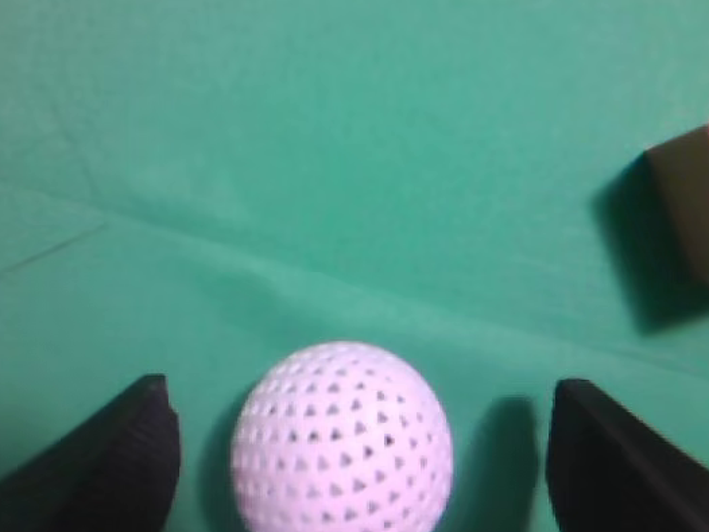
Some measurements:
Question: Is pixel (653, 496) at a shallower depth than pixel (143, 86)?
A. Yes
B. No
Answer: A

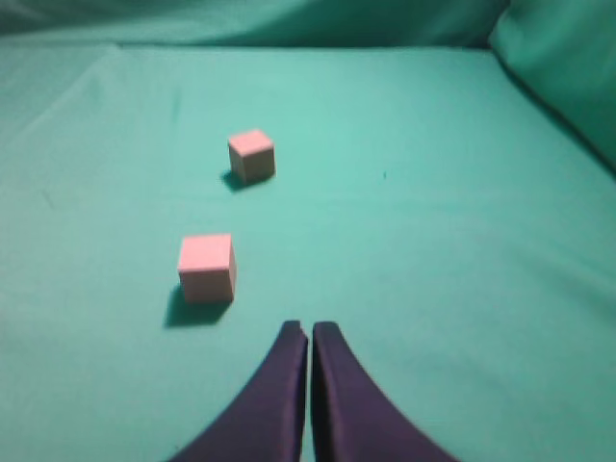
Question: Is pixel (386, 134) at a shallower depth than pixel (423, 189)?
A. No
B. Yes
Answer: A

